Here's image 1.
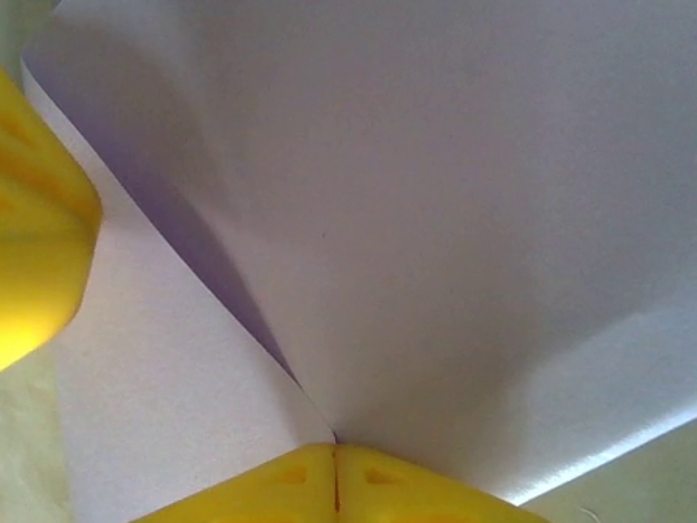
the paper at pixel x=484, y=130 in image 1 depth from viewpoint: 0.073 m.
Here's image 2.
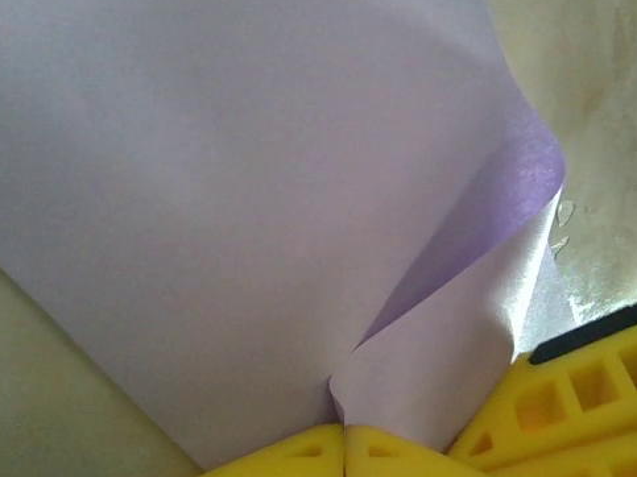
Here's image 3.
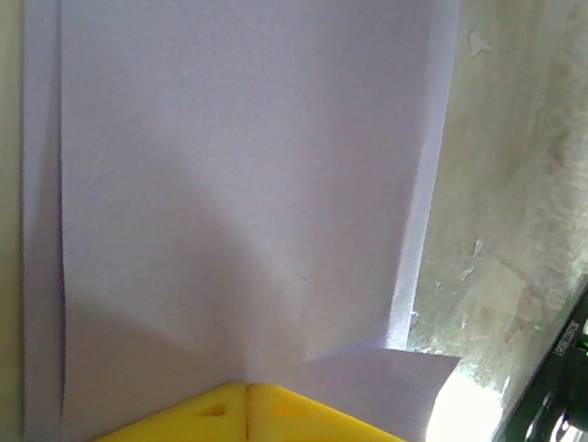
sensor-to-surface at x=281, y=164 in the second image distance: 0.080 m.
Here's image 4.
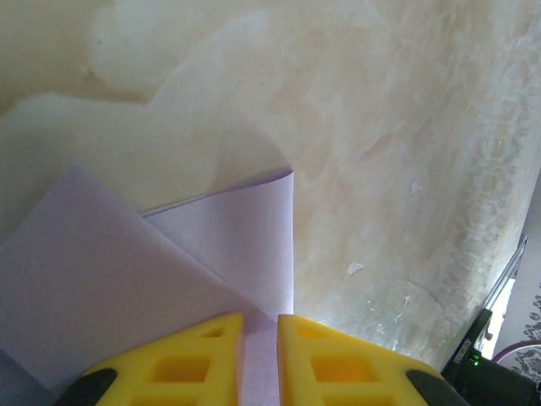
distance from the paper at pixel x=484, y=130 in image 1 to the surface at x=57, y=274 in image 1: 0.052 m.
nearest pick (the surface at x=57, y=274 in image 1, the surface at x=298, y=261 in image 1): The surface at x=57, y=274 in image 1.
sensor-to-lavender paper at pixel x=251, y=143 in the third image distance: 0.081 m.
